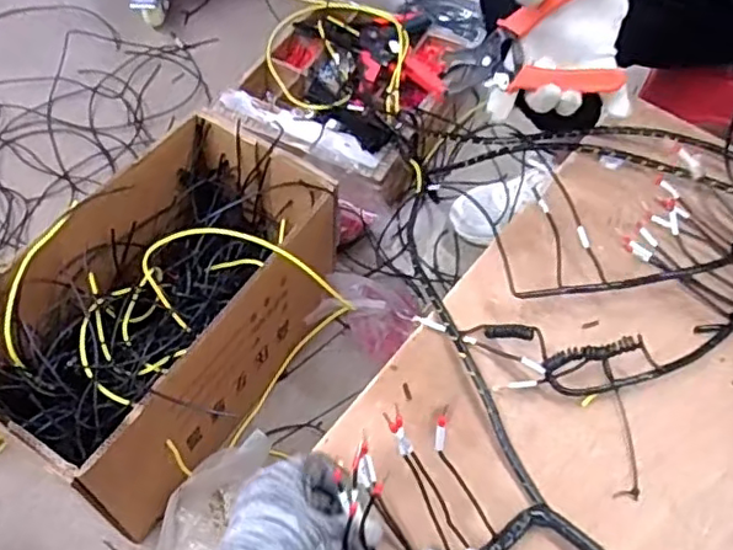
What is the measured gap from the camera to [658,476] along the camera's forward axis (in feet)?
1.746

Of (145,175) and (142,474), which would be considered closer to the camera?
(142,474)

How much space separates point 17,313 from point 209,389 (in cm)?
20.1

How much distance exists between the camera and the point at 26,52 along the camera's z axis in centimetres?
112.7

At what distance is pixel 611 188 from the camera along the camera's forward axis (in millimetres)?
693

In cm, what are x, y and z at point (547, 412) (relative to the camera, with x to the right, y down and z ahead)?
(14.2, 10.9, 55.2)

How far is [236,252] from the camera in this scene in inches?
32.72

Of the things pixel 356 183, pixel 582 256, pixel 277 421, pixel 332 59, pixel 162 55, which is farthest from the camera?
pixel 162 55

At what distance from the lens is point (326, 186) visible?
740 millimetres

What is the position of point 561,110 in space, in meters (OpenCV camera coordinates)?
(0.161, -0.136, 0.603)

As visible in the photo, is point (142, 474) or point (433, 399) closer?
point (433, 399)

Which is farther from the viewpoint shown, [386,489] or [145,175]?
[145,175]

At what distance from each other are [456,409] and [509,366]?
0.189 ft

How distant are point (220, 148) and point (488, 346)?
411mm

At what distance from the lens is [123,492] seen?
2.032 ft

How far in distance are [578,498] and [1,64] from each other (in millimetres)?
1086

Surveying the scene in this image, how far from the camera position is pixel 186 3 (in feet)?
4.050

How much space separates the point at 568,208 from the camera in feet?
2.170

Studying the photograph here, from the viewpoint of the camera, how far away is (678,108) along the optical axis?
0.940m

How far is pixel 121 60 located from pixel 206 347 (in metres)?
0.723

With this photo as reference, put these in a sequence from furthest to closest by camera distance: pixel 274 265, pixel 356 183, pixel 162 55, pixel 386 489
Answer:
pixel 162 55
pixel 356 183
pixel 274 265
pixel 386 489

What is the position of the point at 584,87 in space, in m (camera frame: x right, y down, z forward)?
(0.180, -0.154, 0.605)

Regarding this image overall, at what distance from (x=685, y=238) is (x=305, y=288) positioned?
0.388 m
